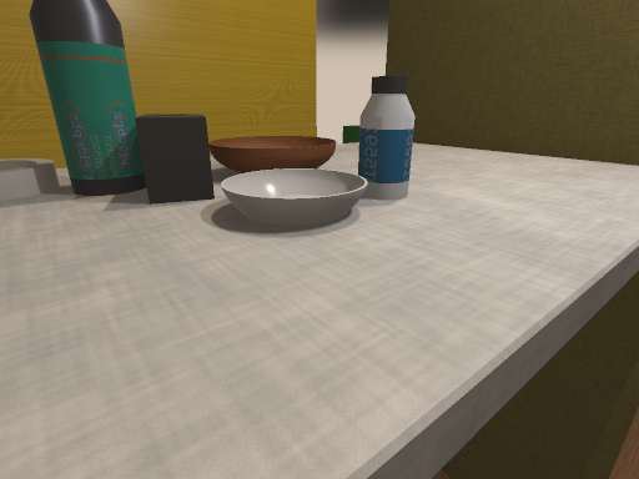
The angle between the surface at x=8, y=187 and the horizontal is 90°.
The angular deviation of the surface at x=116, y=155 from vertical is 0°.
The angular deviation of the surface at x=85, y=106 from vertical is 0°.
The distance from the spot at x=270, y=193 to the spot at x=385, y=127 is 11.3 cm.
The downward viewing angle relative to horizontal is 21°.
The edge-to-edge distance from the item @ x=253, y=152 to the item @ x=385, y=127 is 6.0 cm.
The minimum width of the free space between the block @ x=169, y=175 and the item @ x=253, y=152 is 0.8 cm.
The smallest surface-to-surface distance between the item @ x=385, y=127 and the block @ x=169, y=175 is 13.0 cm.
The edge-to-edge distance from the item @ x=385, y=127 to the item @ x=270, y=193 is 1.4 cm.
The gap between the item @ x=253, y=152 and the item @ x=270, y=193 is 3.6 cm.
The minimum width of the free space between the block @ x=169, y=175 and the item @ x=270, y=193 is 2.5 cm.
